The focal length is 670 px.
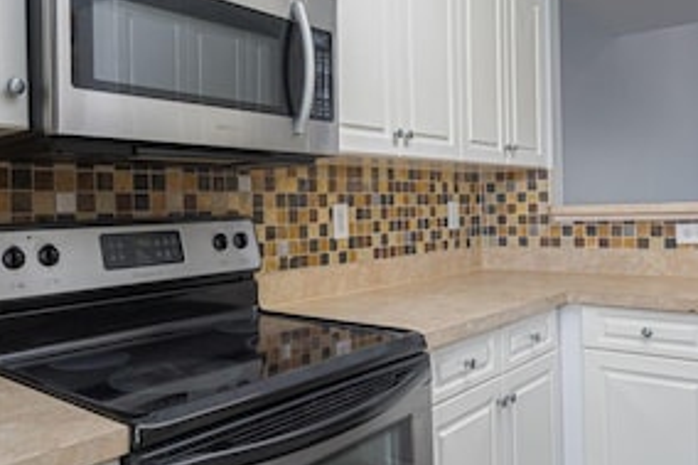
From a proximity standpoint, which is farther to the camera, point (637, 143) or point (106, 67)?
point (637, 143)

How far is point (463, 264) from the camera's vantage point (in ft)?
9.49

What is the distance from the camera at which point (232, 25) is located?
1.36 meters

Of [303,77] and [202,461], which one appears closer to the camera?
[202,461]

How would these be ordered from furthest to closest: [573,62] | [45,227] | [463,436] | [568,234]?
[573,62] → [568,234] → [463,436] → [45,227]

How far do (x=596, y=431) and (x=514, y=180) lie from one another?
113cm

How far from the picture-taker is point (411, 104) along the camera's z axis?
2.01 metres

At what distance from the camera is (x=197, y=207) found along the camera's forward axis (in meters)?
1.76

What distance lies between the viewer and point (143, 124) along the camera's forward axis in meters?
1.19

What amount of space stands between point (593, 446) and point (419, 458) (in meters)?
1.00

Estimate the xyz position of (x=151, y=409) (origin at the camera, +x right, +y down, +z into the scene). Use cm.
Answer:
(-29, 25, 98)

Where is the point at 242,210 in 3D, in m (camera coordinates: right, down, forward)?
(-0.30, -0.06, 1.87)

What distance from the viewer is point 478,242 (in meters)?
3.02

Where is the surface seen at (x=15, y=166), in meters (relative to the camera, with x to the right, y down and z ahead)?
(-0.71, -0.14, 1.40)

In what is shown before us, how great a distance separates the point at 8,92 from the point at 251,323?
825 millimetres

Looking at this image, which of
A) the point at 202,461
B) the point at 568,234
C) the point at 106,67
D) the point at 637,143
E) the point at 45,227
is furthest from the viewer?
the point at 637,143

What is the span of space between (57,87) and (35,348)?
1.75 ft

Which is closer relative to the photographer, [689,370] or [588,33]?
[689,370]

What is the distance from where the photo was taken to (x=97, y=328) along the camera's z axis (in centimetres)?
141

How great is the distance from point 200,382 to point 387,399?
386mm

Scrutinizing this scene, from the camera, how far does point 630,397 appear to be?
6.97ft

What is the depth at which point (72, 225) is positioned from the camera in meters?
1.41

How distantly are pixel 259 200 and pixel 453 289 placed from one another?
31.0 inches
